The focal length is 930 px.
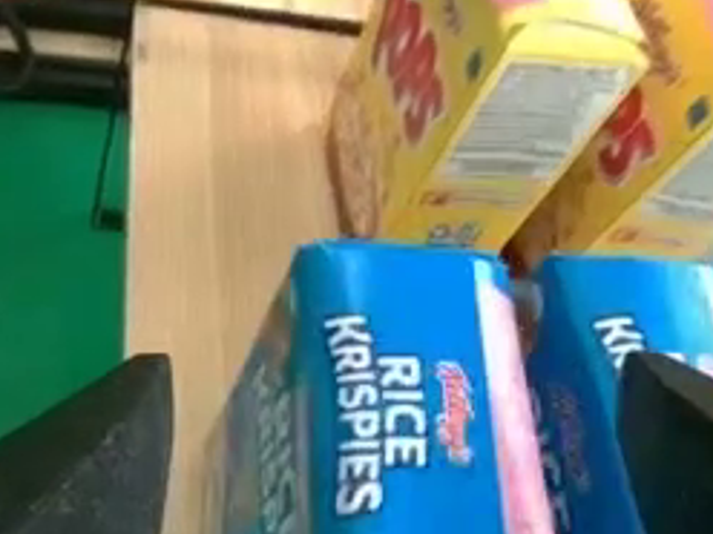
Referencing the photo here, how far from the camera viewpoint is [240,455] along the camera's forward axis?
20.2cm

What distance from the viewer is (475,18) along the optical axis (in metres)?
0.231

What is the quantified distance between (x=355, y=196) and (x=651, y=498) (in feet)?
0.695

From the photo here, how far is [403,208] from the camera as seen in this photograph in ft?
0.884

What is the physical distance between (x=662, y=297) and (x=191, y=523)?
0.466 feet

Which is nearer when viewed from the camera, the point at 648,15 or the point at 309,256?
the point at 309,256

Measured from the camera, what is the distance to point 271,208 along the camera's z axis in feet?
1.045

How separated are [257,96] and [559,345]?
193 mm

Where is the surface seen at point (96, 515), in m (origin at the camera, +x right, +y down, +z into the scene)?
(-0.022, 0.021, 0.080)

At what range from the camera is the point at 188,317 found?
0.287m

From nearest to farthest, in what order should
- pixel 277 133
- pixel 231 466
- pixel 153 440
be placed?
pixel 153 440 → pixel 231 466 → pixel 277 133

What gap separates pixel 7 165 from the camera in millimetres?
460

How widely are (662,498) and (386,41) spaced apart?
0.689 feet

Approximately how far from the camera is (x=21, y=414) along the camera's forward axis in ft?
1.313

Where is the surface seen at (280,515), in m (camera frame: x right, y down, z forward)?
(-0.013, 0.043, 0.164)

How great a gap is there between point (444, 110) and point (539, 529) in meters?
0.126

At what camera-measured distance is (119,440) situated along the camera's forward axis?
0.085 m

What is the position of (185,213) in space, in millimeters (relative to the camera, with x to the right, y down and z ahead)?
(-56, -18, 306)

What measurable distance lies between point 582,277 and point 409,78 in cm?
10.5

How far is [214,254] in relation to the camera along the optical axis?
302 mm

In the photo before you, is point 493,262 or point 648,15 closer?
point 493,262

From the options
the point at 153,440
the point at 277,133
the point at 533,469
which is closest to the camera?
the point at 153,440

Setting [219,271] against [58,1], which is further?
[58,1]
